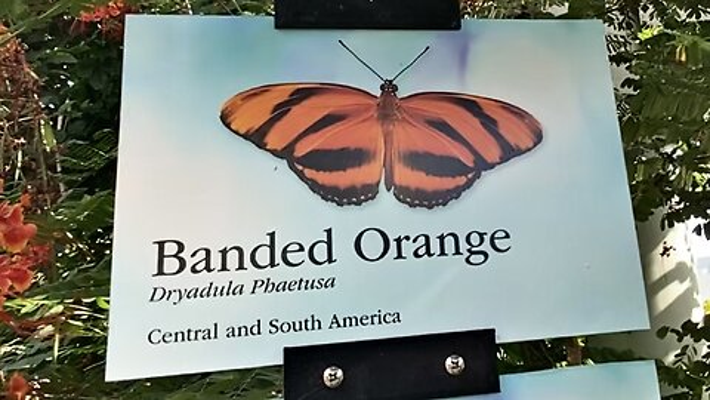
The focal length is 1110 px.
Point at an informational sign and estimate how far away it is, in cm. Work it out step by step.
Pixel: (364, 190)
Edge pixels: (116, 203), (621, 177)
Apparent span = √((621 − 116)² + (203 − 177)²) = 506 px
Real span ≈ 20.5 cm
Distance = focal length × real span ÷ apparent span = 1110 × 20.5 ÷ 506 = 45.0 cm
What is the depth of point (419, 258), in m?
0.447
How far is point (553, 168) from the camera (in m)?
0.470
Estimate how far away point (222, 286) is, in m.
0.427
